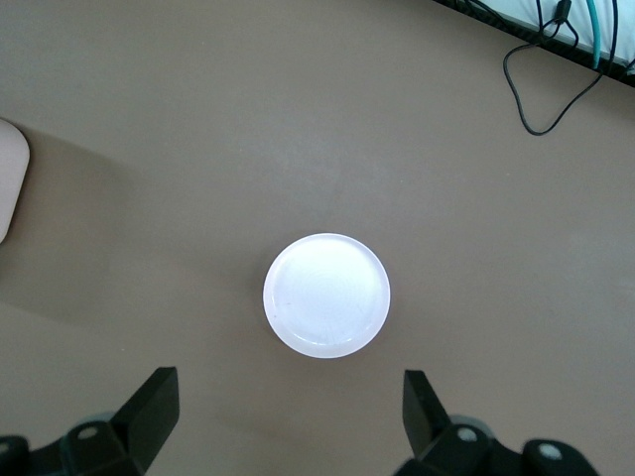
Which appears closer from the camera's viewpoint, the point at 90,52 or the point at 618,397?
the point at 90,52

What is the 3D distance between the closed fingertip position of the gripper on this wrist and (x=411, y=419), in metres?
0.05

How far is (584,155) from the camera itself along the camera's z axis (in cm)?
56.8

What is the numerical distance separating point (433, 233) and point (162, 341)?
0.44 meters

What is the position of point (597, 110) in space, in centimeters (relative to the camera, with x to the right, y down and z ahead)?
(41.2, -19.2, 56.4)

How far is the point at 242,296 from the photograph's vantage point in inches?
22.69

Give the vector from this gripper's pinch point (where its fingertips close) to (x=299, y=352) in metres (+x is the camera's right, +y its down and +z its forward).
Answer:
(-0.021, 0.112, 0.419)

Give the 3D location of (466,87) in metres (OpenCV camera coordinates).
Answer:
(0.216, -0.223, 0.560)

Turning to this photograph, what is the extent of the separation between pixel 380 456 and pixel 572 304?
37.8 cm

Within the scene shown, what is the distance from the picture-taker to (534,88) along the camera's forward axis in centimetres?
56.1

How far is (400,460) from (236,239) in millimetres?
426

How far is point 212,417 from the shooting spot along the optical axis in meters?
0.59

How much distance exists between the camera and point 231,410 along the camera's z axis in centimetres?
58.7

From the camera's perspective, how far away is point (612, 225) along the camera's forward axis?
575mm

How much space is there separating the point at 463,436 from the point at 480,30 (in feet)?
2.00

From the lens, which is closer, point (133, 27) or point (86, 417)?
point (133, 27)

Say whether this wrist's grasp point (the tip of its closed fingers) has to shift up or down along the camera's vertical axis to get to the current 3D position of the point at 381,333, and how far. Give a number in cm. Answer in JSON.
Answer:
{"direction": "down", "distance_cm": 8.3}

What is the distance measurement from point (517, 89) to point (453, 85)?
9.5 centimetres

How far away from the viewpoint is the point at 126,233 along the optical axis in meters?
0.57

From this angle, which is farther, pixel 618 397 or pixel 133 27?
pixel 618 397

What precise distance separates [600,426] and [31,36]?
3.402 feet

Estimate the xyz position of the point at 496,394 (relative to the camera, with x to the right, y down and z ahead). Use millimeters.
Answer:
(273, 239, 590)

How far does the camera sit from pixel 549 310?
0.58 metres

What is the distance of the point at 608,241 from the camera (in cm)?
57.7

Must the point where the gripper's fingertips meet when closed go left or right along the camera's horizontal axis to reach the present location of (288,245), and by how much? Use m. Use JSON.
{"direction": "left", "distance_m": 0.036}
